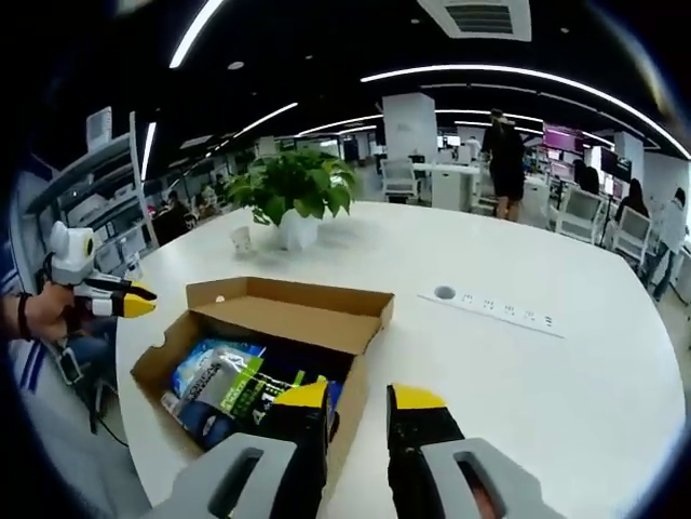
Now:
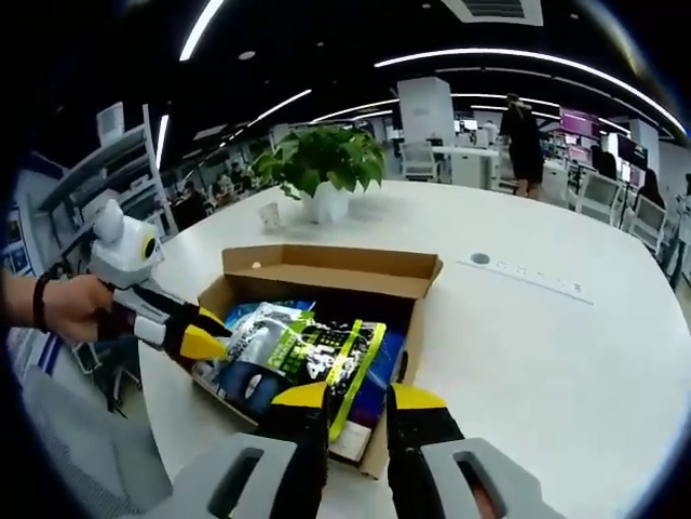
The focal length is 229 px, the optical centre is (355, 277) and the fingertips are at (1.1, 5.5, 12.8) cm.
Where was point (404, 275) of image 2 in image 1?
[359, 313]
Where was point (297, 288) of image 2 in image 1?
[249, 332]
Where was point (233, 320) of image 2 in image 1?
[197, 354]
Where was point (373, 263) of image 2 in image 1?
[330, 300]
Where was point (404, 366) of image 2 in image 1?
[335, 427]
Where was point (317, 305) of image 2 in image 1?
[267, 351]
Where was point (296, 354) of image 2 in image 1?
[244, 399]
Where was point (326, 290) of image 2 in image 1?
[274, 337]
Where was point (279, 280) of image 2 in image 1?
[234, 323]
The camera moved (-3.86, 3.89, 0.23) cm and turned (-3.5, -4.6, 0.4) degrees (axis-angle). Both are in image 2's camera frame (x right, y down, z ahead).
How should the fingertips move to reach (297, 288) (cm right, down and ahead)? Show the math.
In image 1: (249, 332)
Lens distortion: too large to triangulate
Estimated depth ≈ 26.2 cm
Right of the camera ≈ -6.9 cm
Down from the camera ≈ 1.3 cm
Offset = (right, down, depth) − fingertips = (-6.9, 1.3, 26.2) − (1.1, 5.5, 12.8) = (-8.0, -4.2, 13.4) cm
Would closing now pinch that exact spot? no
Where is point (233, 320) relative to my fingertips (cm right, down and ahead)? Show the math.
In image 1: (197, 354)
Lens distortion: too large to triangulate
Estimated depth ≈ 30.5 cm
Right of the camera ≈ -18.4 cm
Down from the camera ≈ 6.5 cm
Offset = (right, down, depth) − fingertips = (-18.4, 6.5, 30.5) − (1.1, 5.5, 12.8) = (-19.5, 1.0, 17.7) cm
Would closing now pinch that exact spot? no
